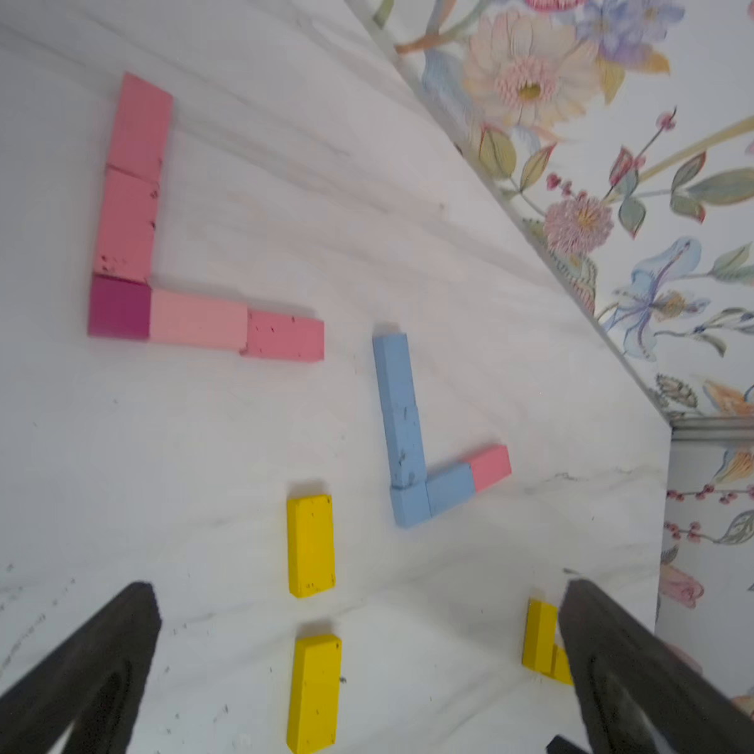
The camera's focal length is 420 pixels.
In this image, the depth of the yellow oblong block near [319, 653] is roughly 0.285 metres.
The true width of the pink block near [189, 320] is 0.029 metres.
The camera is separated from the blue block near [449, 488] by 0.377 metres.
